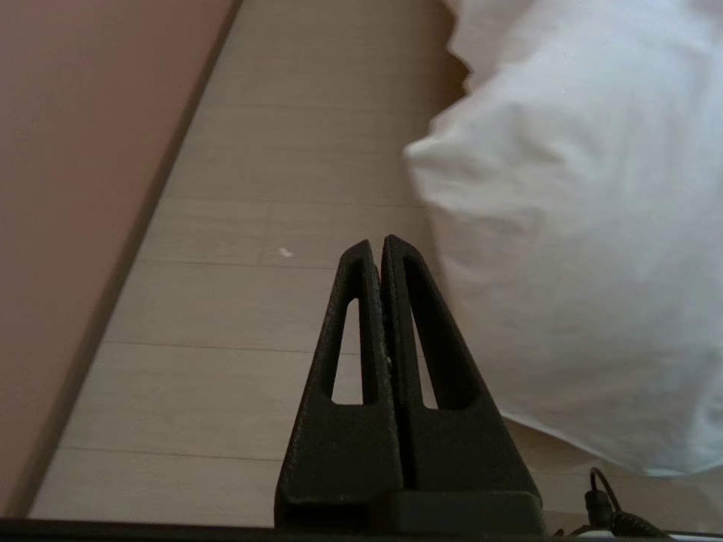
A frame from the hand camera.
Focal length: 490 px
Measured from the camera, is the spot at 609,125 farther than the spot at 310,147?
No.
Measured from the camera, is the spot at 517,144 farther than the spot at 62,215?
No.
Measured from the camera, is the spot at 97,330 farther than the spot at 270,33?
No.
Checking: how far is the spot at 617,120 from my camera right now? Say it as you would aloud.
Forty-three centimetres.
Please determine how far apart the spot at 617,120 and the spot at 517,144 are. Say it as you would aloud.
Eight centimetres.
